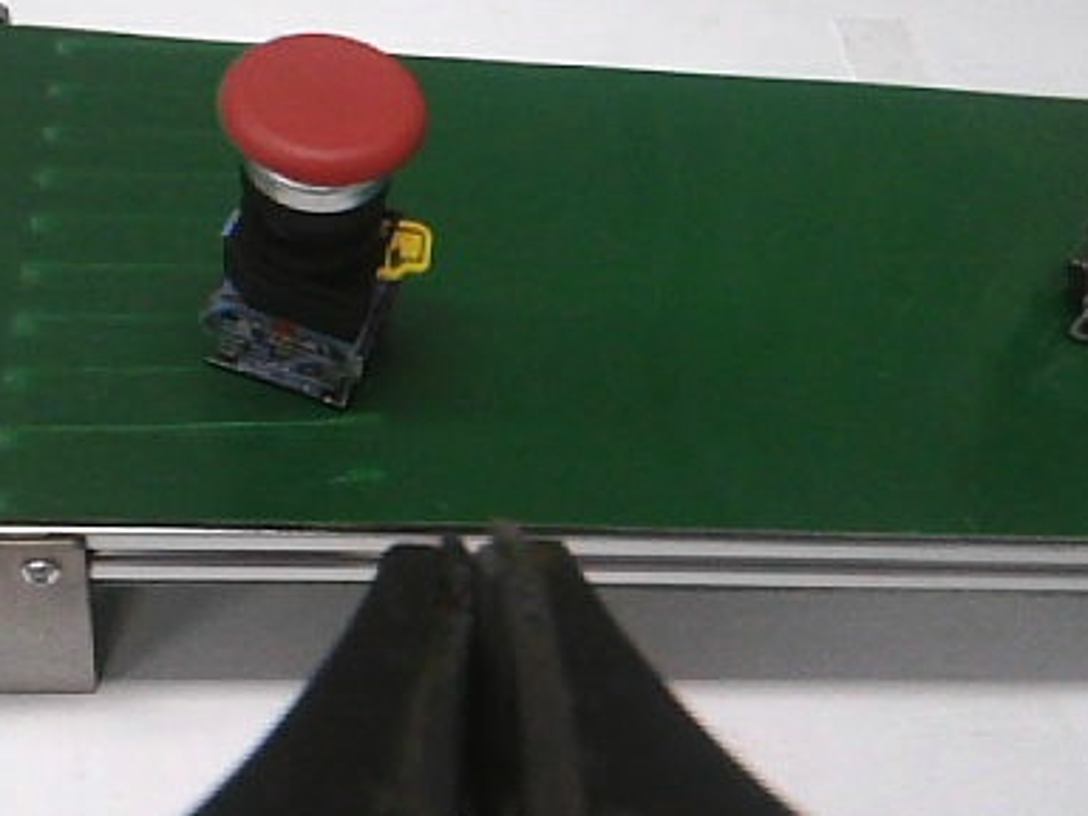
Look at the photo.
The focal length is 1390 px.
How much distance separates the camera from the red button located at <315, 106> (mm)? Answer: Estimated at 258 millimeters.
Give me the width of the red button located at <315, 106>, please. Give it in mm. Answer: 39 millimeters
